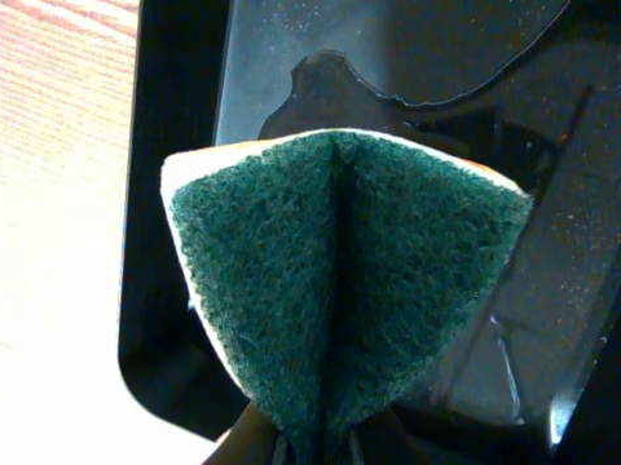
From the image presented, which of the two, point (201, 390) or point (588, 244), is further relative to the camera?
point (201, 390)

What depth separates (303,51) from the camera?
0.536 ft

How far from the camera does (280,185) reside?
0.067 metres

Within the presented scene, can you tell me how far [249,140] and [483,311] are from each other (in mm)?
119

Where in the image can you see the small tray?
(170, 258)

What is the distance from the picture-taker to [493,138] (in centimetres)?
14.9

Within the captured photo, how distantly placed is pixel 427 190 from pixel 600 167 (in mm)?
113

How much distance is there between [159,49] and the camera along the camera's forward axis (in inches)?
5.70

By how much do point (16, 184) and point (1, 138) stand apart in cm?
2.4

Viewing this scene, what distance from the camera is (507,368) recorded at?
166 millimetres

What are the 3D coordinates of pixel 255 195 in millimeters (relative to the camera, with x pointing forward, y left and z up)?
(63, 8, 6)

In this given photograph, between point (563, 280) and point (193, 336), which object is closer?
point (563, 280)

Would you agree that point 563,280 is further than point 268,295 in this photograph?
Yes

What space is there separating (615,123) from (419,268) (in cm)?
11.8

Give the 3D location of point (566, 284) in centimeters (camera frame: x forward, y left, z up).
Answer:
(15.2, -9.4, -1.9)

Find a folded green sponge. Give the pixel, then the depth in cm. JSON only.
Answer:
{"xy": [339, 270], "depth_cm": 7.6}

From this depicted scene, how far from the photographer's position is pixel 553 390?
0.162 meters

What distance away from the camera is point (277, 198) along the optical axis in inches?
2.61

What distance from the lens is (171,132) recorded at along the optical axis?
162mm
